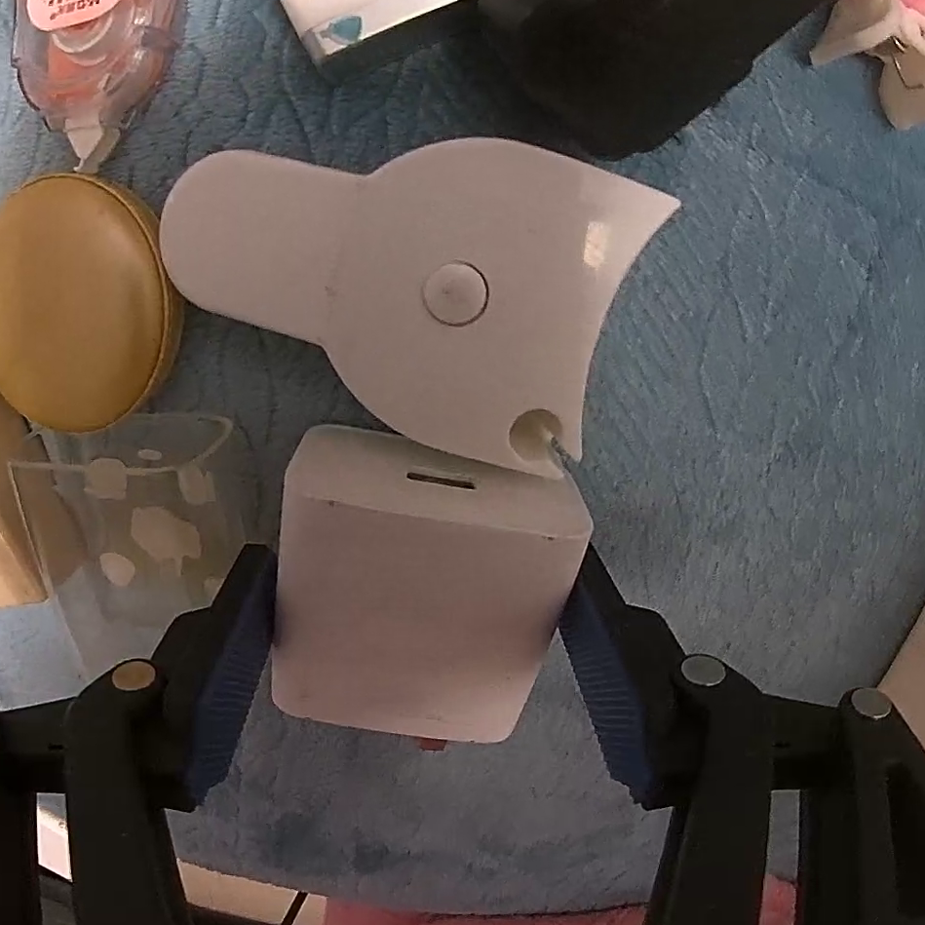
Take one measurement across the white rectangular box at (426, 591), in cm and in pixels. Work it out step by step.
Actual size ≈ 5.0 cm
Endpoints: (277, 564), (558, 615)
Size in the image = sqrt((558 - 277)^2 + (615 - 564)^2) = 286 px
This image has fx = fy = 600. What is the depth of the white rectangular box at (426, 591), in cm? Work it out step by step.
Distance from the camera = focal length * actual size / size in the image = 600 * 5.0 / 286 = 10.5 cm
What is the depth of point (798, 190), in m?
0.100
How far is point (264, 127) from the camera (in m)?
0.106
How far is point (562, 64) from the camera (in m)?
0.075
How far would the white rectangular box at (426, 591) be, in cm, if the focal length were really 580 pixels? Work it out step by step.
Distance from the camera = focal length * actual size / size in the image = 580 * 5.0 / 286 = 10.1 cm
